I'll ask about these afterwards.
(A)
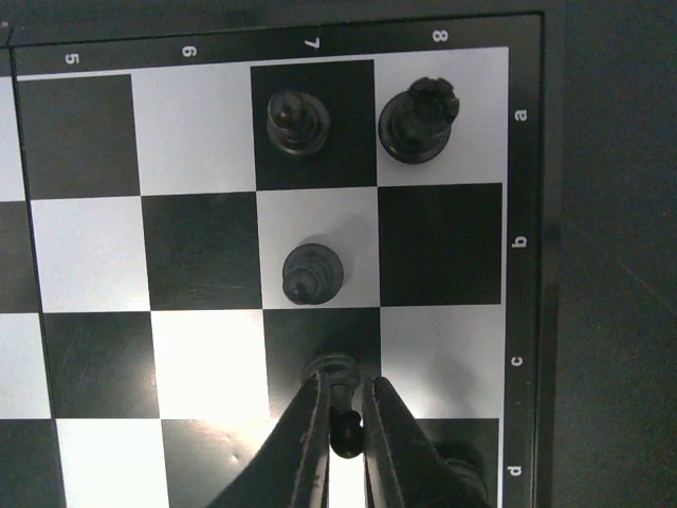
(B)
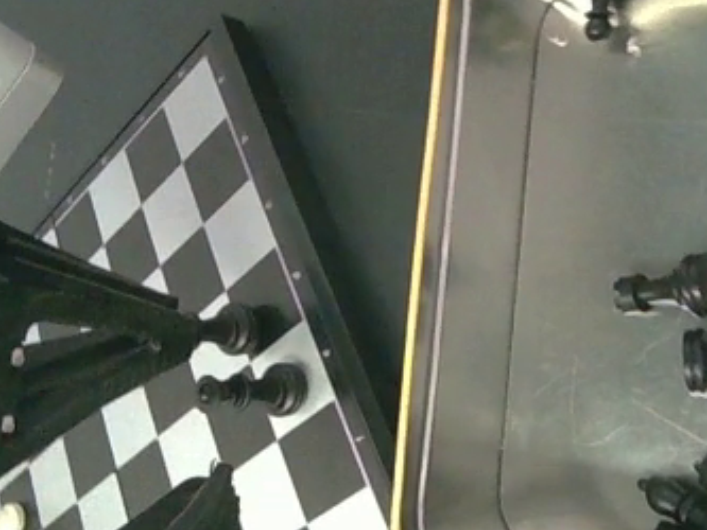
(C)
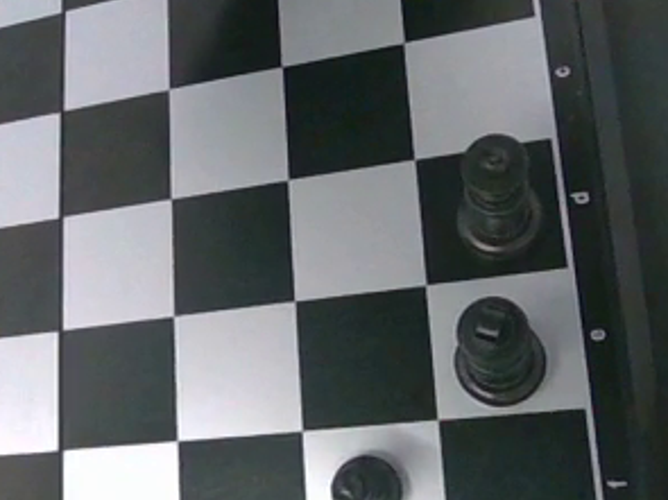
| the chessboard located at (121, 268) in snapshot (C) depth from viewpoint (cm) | 22.8 |
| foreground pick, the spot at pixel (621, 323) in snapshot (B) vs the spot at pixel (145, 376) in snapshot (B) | spot at pixel (621, 323) in snapshot (B) |
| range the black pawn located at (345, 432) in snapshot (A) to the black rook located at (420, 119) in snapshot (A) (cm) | 6.8 |
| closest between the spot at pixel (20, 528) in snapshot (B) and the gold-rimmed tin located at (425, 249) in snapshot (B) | gold-rimmed tin located at (425, 249) in snapshot (B) |
